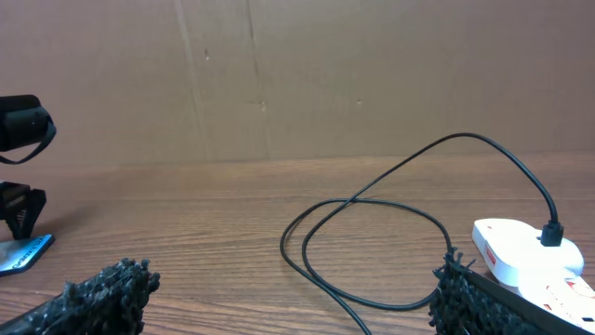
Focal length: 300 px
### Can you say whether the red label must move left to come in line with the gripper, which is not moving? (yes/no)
yes

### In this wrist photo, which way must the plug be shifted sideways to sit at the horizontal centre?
left

